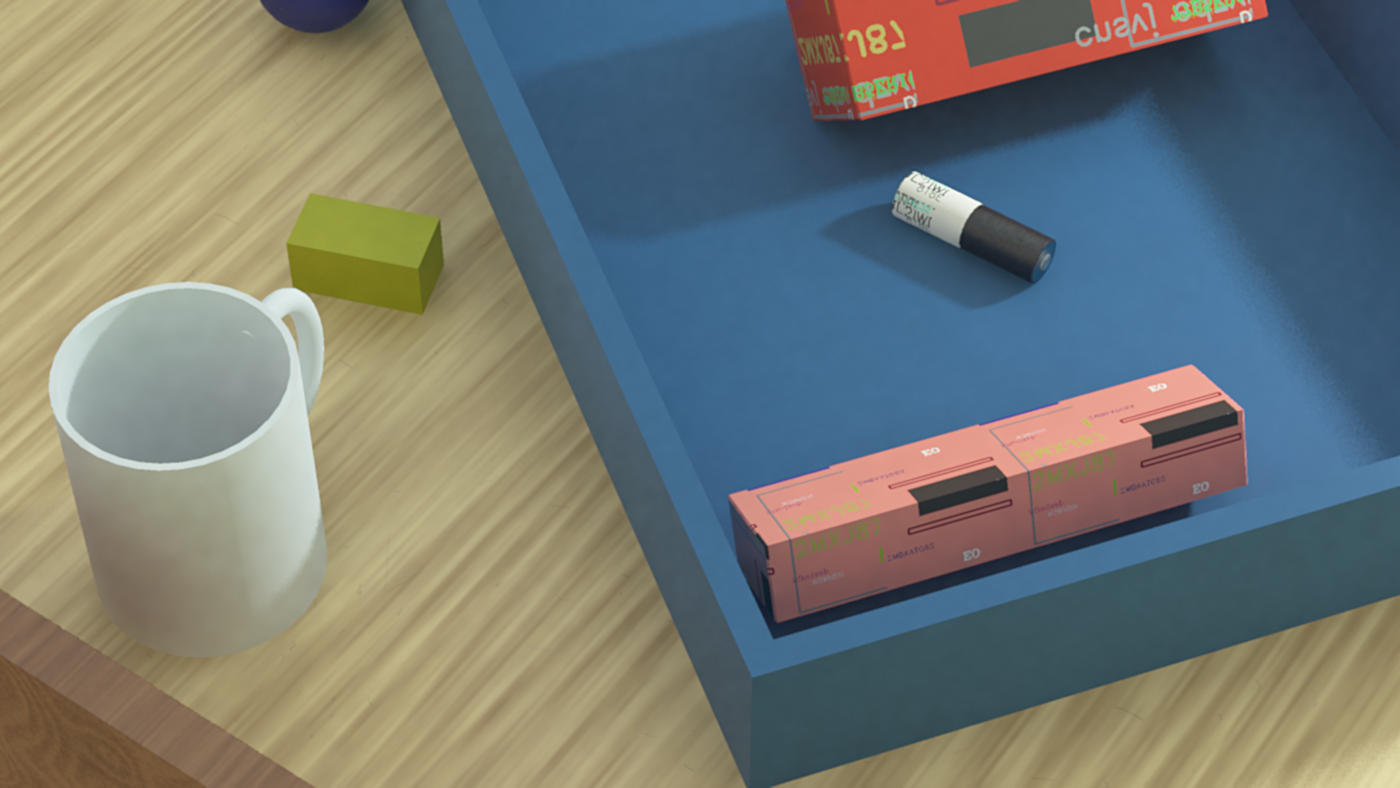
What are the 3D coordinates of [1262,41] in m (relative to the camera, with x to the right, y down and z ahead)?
(0.258, -0.162, 1.395)

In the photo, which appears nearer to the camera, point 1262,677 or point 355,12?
point 1262,677

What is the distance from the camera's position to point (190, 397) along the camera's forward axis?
1.190 meters

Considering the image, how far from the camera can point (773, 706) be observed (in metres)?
1.095

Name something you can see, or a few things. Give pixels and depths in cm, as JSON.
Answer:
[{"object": "mug", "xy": [213, 516], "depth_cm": 111.0}, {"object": "block", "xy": [365, 253], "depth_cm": 127.1}]

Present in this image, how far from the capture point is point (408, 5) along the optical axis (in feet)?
4.589

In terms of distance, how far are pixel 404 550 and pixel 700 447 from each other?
5.03 inches

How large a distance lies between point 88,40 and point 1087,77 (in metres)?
0.457

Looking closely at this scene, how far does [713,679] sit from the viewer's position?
1140 mm

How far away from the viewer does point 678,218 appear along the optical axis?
4.334 feet

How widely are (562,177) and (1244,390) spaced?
31.1cm

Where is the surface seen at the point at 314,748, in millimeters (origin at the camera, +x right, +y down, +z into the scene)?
(-145, 133, 1146)

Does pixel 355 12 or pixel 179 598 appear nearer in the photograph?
pixel 179 598

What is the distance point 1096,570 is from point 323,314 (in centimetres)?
36.7

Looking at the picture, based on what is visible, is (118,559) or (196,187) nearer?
(118,559)

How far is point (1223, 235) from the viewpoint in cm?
131.5

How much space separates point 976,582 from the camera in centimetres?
110.3

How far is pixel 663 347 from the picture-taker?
1.273m
